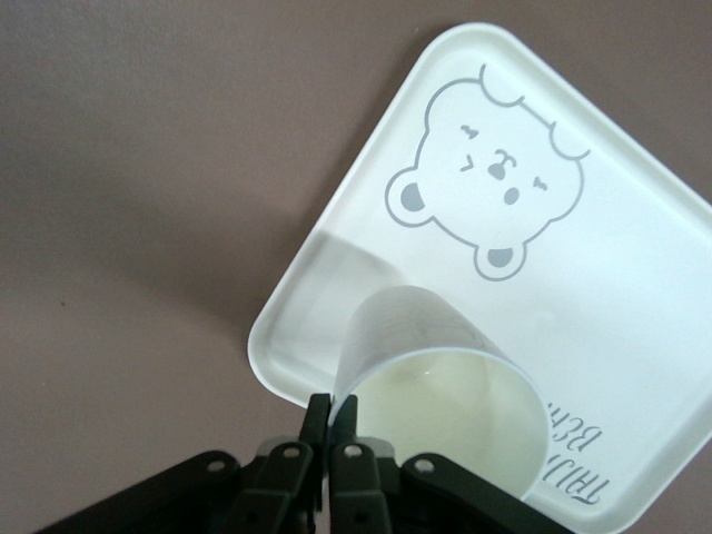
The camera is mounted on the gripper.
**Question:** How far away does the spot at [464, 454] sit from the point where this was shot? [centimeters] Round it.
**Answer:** The depth is 18cm.

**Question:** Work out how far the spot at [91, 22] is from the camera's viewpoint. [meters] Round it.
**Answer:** I'd say 0.19m.

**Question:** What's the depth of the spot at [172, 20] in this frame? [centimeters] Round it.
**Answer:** It's roughly 20cm from the lens.

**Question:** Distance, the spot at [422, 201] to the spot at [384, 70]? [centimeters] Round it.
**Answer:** roughly 7cm

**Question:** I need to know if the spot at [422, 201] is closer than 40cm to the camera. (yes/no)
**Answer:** yes

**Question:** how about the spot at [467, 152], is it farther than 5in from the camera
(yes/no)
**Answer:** yes

